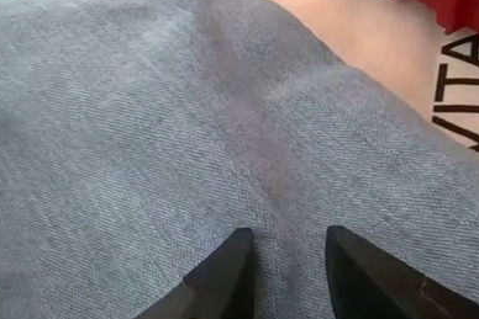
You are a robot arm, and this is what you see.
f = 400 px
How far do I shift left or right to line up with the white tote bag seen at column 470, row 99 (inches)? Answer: 3.0 in right
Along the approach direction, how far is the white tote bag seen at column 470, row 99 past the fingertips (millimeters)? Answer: About 62 mm
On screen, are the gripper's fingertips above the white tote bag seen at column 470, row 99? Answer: No
